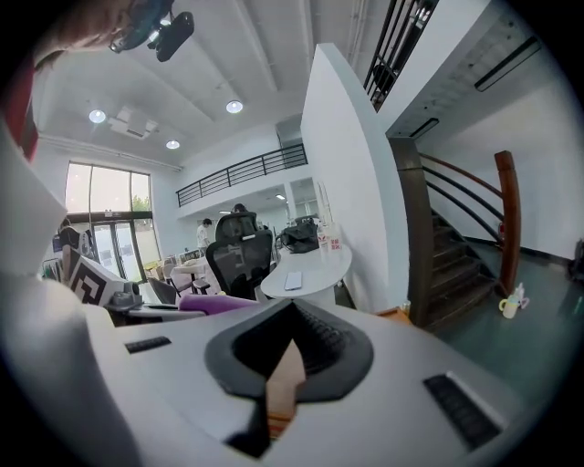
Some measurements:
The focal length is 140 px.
Question: Quick one: depth of point [348, 196]? Give it in cm. Digits only.
Answer: 90.4

Question: Is point [331, 234] set back farther from the camera than point [286, 111]? Answer yes or no.
Answer: no

Question: ok so point [347, 144] and point [370, 182], which one is further away from the camera in this shot
Answer: point [347, 144]

Question: Please tell me the depth of point [319, 254] as seen from the camera. Give it in cm. Digits only.
Answer: 94.7

Question: please estimate depth for point [389, 287]
Give it in cm. Digits only.
Answer: 50.0

